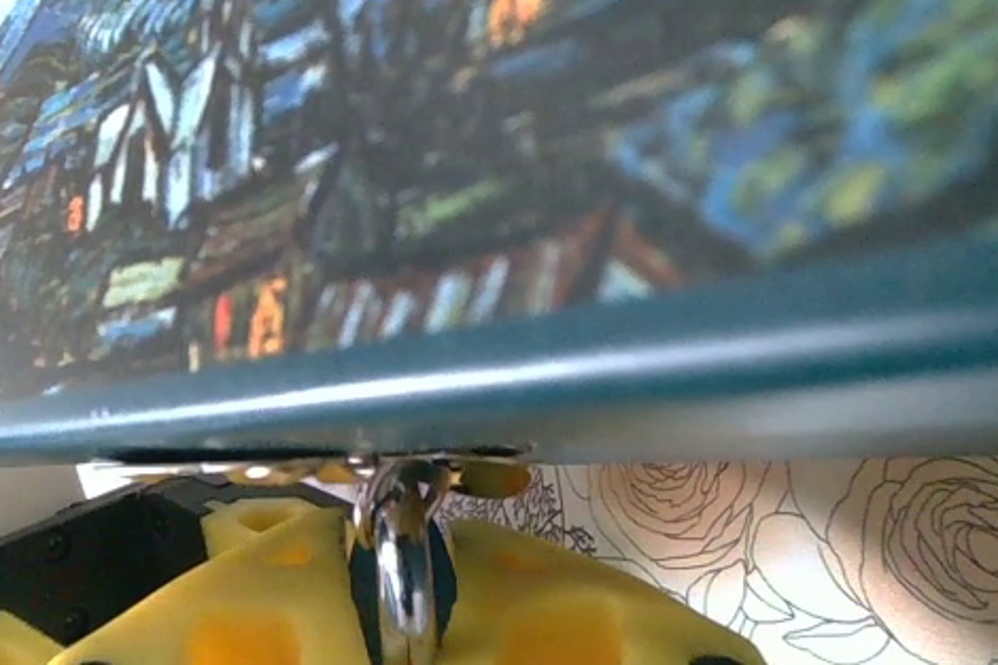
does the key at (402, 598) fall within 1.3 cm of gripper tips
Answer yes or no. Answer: No
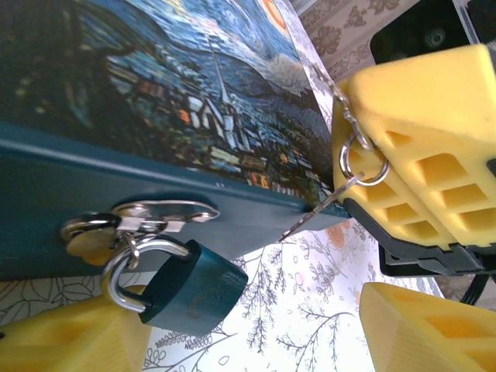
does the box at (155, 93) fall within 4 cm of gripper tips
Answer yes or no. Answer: No
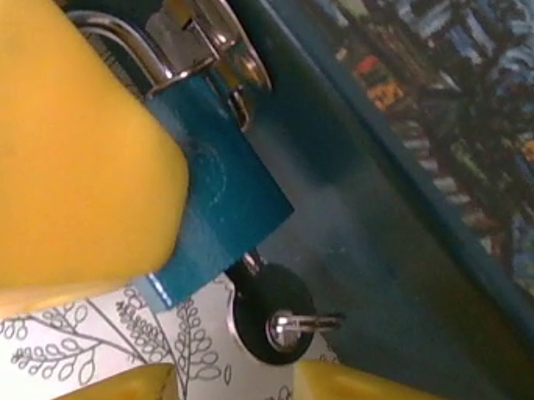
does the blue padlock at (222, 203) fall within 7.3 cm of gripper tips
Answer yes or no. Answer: Yes
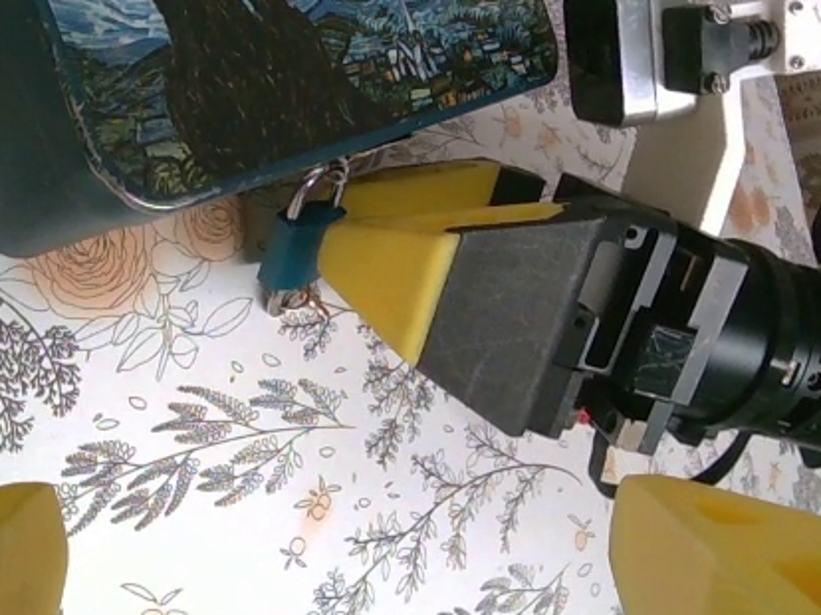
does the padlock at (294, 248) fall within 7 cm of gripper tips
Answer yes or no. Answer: No
